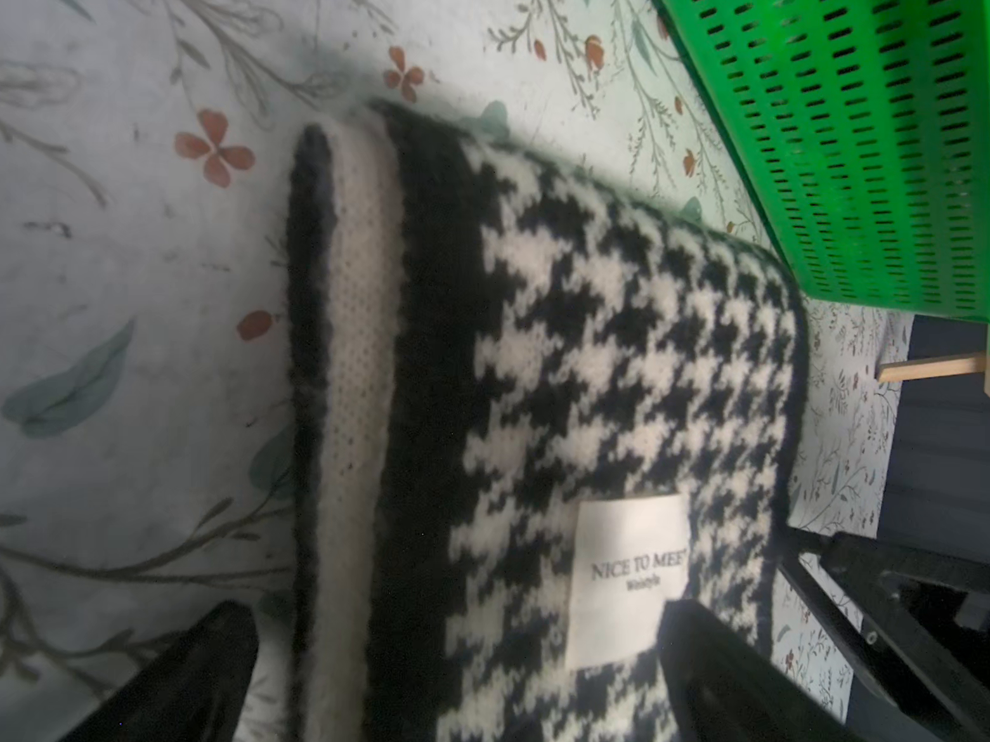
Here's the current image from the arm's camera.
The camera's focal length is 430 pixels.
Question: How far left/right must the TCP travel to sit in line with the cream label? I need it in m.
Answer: right 0.049 m

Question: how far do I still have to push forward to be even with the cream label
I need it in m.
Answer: approximately 0.020 m

